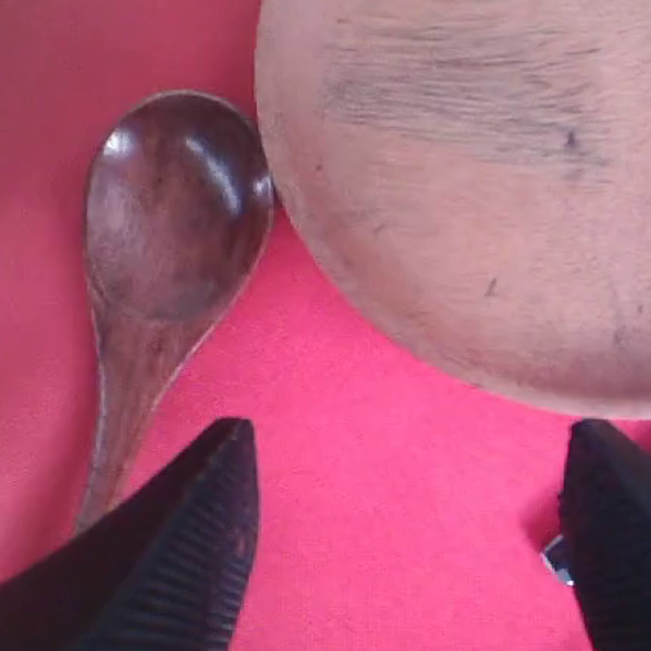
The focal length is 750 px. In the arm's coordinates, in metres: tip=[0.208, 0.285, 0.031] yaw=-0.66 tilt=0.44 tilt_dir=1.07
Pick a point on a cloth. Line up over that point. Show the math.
Cloth: pixel (364, 446)
Spot straight below the gripper: (427, 433)
Error right in the picture ≈ -0.014 m
Error up in the picture ≈ -0.003 m
Picture right, in the arm's axes = (cos(yaw), sin(yaw)) = (cos(-0.66), sin(-0.66)) = (0.790, -0.613)
Picture up, in the arm's axes = (-sin(yaw), cos(yaw)) = (0.613, 0.790)
Move = error right × picture right + error up × picture up = -0.014 × (0.790, -0.613) + (-0.003) × (0.613, 0.790) = (-0.013, 0.006) m
New position = tip + move = (0.208, 0.285) + (-0.013, 0.006) = (0.195, 0.291) m
Length of the move = √((-0.013)² + 0.006²) = 0.014 m
Lined up to begin with (within 0.02 m)? 0.014 < 0.02, so yes
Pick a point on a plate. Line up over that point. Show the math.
Plate: pixel (579, 156)
Spot straight below the gripper: (427, 433)
Error right in the picture ≈ 0.033 m
Error up in the picture ≈ 0.062 m
Picture right, in the arm's axes = (cos(yaw), sin(yaw)) = (cos(-0.66), sin(-0.66)) = (0.790, -0.613)
Picture up, in the arm's axes = (-sin(yaw), cos(yaw)) = (0.613, 0.790)
Move = error right × picture right + error up × picture up = 0.033 × (0.790, -0.613) + 0.062 × (0.613, 0.790) = (0.064, 0.029) m
New position = tip + move = (0.208, 0.285) + (0.064, 0.029) = (0.272, 0.314) m
Length of the move = √(0.064² + 0.029²) = 0.070 m
Lined up to begin with (within 0.02 m)? 0.070 ≥ 0.02, so no
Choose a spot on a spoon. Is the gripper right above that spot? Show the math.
Spoon: pixel (165, 248)
Spot straight below the gripper: (427, 433)
Error right in the picture ≈ -0.058 m
Error up in the picture ≈ 0.040 m
Picture right, in the arm's axes = (cos(yaw), sin(yaw)) = (cos(-0.66), sin(-0.66)) = (0.790, -0.613)
Picture up, in the arm's axes = (-sin(yaw), cos(yaw)) = (0.613, 0.790)
Move = error right × picture right + error up × picture up = -0.058 × (0.790, -0.613) + 0.040 × (0.613, 0.790) = (-0.021, 0.067) m
New position = tip + move = (0.208, 0.285) + (-0.021, 0.067) = (0.187, 0.352) m
Length of the move = √((-0.021)² + 0.067²) = 0.070 m
Lined up (within 0.02 m)? 0.070 ≥ 0.02, so no
